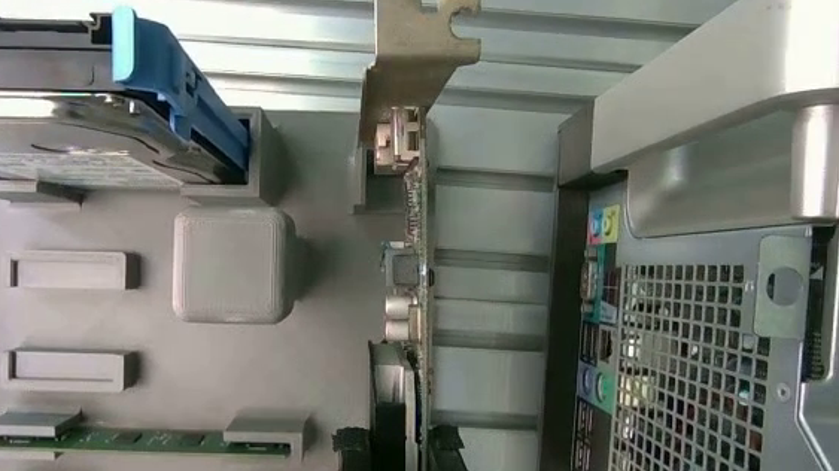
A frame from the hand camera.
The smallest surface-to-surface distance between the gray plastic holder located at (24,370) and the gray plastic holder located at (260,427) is 0.050 m.
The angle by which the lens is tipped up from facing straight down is 7 degrees.
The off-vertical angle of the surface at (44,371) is 88 degrees.
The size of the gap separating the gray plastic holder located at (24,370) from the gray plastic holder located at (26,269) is 0.028 m.
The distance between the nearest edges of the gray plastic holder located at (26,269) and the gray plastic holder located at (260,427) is 0.078 m.
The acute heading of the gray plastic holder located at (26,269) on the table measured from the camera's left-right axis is 0 degrees.
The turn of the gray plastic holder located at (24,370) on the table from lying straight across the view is 1 degree.
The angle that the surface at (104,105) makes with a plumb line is 8 degrees.
